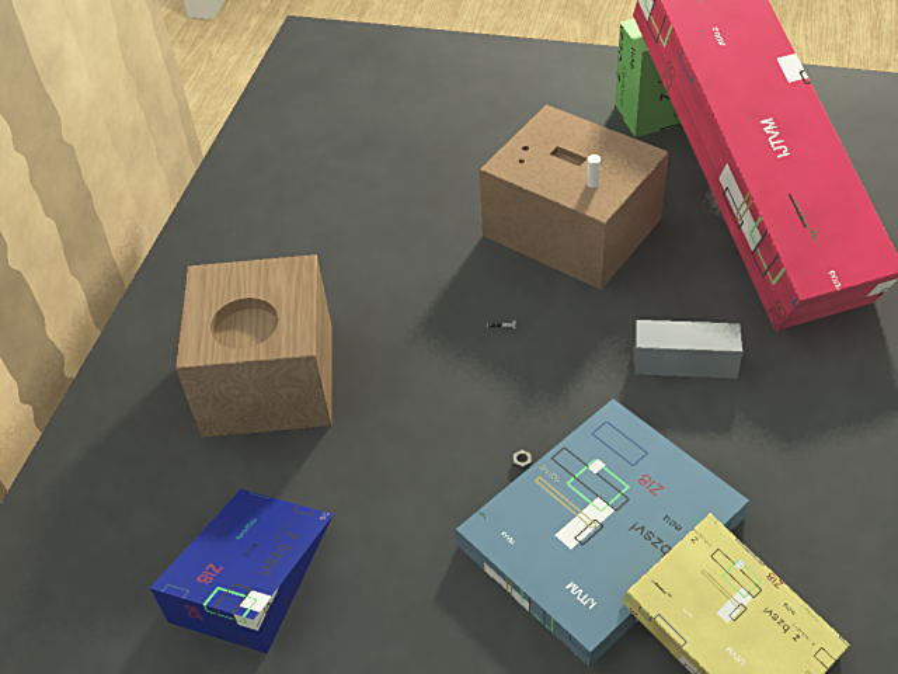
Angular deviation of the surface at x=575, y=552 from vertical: 90 degrees
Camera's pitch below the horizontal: 49 degrees
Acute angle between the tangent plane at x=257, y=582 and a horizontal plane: 23 degrees
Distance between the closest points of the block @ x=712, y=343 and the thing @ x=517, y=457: 9cm
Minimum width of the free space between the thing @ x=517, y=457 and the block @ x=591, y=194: 14cm
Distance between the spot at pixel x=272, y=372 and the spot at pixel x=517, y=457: 14cm
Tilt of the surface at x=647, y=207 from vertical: 0 degrees
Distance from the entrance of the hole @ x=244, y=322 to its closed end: 1cm
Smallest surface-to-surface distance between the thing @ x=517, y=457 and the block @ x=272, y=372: 11cm
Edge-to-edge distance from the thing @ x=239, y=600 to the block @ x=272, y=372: 4cm
